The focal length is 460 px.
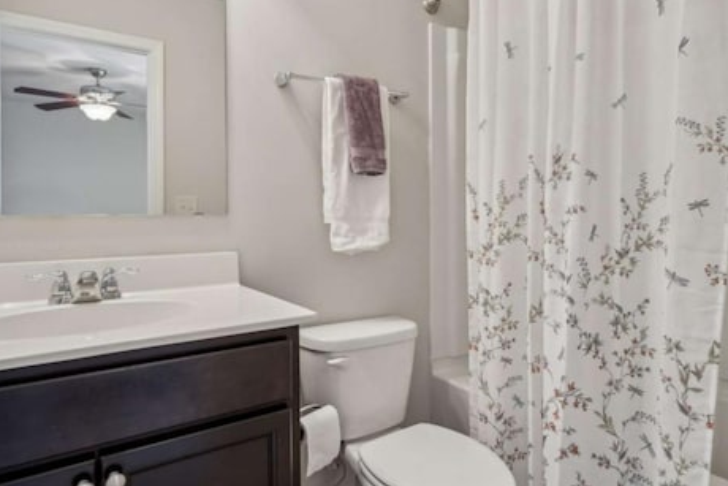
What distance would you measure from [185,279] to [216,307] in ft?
0.97

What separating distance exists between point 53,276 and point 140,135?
1.46 feet

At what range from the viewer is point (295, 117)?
5.23ft

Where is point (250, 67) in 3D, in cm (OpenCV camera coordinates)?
(-37, -58, 151)

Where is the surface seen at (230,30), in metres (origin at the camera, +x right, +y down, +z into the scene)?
(-0.42, -0.68, 1.47)

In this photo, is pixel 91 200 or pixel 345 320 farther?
pixel 345 320

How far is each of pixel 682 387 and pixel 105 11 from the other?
5.79 feet

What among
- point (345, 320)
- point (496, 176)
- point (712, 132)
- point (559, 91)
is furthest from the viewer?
point (345, 320)

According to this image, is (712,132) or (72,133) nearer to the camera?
(712,132)

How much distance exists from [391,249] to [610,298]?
0.89 meters

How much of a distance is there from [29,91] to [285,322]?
93 cm

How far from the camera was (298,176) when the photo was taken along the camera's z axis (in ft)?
5.30

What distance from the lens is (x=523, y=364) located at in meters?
1.47

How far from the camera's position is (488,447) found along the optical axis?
1.52 m

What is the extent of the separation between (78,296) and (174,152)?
0.48m

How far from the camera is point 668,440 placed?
39.2 inches

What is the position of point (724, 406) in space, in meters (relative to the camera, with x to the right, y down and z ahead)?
(1.26, 0.57, 1.52)

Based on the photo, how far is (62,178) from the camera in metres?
1.29

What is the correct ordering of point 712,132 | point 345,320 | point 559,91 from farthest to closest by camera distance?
point 345,320, point 559,91, point 712,132

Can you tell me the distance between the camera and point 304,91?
1.60 meters

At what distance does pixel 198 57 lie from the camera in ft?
4.70

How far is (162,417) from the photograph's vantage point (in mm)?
948

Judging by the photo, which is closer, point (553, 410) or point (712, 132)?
point (712, 132)
